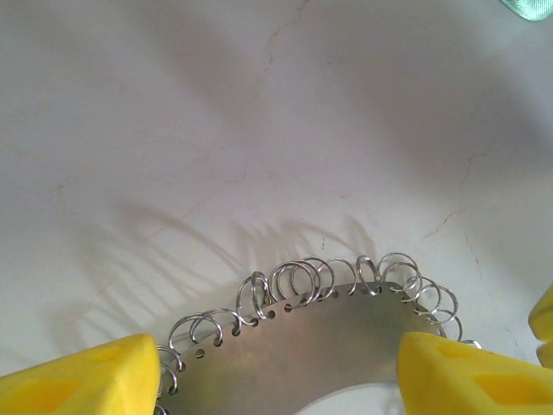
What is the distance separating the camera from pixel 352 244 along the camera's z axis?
0.732 feet

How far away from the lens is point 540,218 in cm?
29.6

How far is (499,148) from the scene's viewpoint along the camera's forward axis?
30.2cm

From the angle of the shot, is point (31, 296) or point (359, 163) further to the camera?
point (359, 163)

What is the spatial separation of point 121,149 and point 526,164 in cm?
30.1

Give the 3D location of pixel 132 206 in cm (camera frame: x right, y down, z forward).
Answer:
(-6.8, 0.0, 18.3)

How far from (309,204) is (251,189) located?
0.03 m

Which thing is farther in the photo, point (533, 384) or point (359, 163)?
point (359, 163)

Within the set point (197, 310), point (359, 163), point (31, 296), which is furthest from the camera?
point (359, 163)

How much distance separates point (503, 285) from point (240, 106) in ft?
0.68

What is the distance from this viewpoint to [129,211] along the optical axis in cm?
18.2

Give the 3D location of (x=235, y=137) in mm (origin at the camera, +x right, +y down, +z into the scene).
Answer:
(-23, -39, 215)

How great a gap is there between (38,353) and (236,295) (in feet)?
0.28

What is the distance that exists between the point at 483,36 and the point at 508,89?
0.05m

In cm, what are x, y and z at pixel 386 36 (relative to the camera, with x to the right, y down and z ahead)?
(8.3, -12.8, 29.0)

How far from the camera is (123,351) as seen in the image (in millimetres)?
81

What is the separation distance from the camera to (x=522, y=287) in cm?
26.6

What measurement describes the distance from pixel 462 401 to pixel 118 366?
0.06 metres

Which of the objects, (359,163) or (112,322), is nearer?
(112,322)

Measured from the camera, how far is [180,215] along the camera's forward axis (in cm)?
19.0

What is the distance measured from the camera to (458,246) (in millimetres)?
255

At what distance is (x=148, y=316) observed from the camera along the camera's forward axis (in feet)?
0.56

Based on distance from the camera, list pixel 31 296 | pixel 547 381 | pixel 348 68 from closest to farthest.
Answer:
pixel 547 381
pixel 31 296
pixel 348 68
